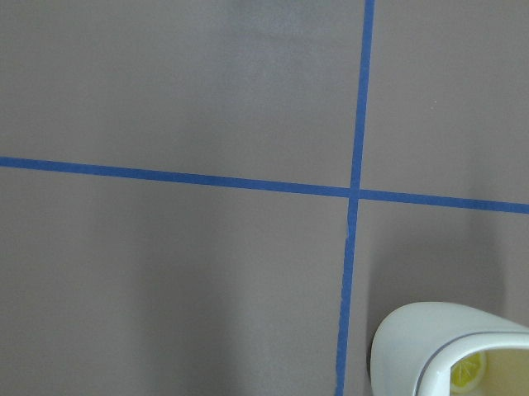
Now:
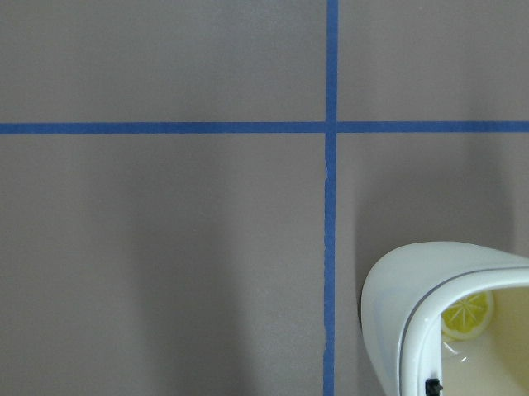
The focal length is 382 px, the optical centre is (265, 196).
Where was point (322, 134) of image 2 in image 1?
[346, 199]
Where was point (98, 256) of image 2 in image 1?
[138, 290]
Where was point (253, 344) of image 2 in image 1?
[270, 383]
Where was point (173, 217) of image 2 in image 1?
[209, 260]
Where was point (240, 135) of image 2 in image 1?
[276, 193]
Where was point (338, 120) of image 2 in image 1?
[361, 187]
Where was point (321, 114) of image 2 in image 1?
[346, 181]
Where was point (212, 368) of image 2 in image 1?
out of view
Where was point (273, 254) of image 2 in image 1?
[295, 301]
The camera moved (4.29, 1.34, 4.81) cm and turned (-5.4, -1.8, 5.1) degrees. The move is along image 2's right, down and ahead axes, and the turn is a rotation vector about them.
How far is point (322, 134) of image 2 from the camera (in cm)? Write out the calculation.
Same point in image 1: (346, 199)
Lens distortion: small
With the camera's turn undone = (346, 199) rotated by (5.4, 1.8, -5.1) degrees = (357, 155)
Shift in x = 357 - 322 = 35 px
Pixels from centre = 357 - 265 = 92 px
Depth = (focal length * move right - pixels from centre * move ahead) / shift = (382 * 4.29 - 92 * 4.81) / 35 = (1638.78 - 442.52) / 35 = 1196.26 / 35 = 34.2 cm
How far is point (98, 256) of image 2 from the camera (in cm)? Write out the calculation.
Same point in image 1: (138, 290)
Lens distortion: small
With the camera's turn undone = (138, 290) rotated by (5.4, 1.8, -5.1) degrees = (161, 262)
Shift in x = 161 - 98 = 63 px
Pixels from centre = 161 - 265 = -104 px
Depth = (focal length * move right - pixels from centre * move ahead) / shift = (382 * 4.29 - (-104) * 4.81) / 63 = (1638.78 - (-500.24)) / 63 = 2139.02 / 63 = 34.0 cm
